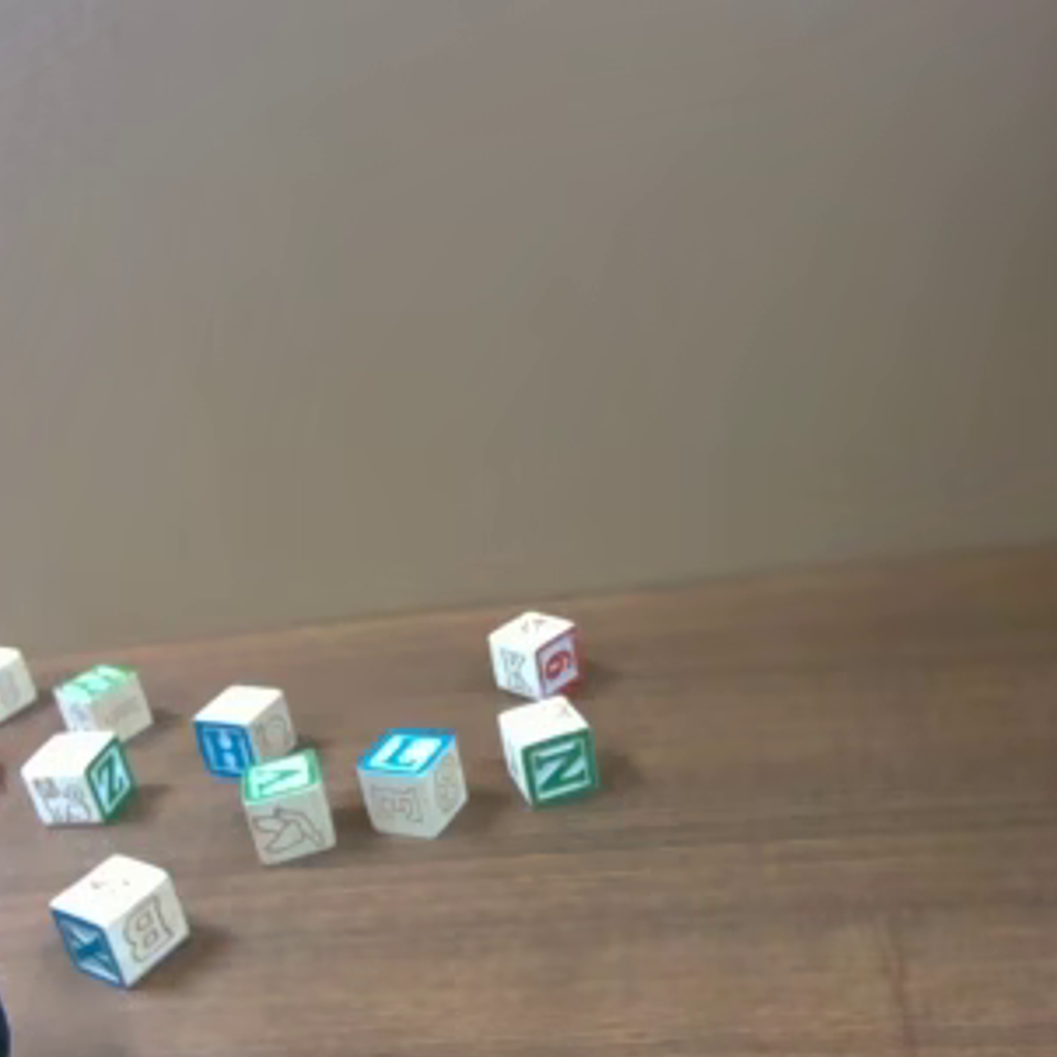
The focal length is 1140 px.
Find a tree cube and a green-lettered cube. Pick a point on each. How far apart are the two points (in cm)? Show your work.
Tree cube: pixel (547, 733), depth ≈ 45.1 cm
Green-lettered cube: pixel (281, 785), depth ≈ 44.3 cm
Gap across the image ≈ 10.5 cm
Depth gap = 45.1 − 44.3 = 0.8 cm
Distance = √(gap across the image² + depth gap²) = √(10.5² + 0.8²) = 10.5 cm
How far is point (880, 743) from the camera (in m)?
0.460
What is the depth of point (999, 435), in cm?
59.2
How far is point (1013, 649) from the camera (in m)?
0.513
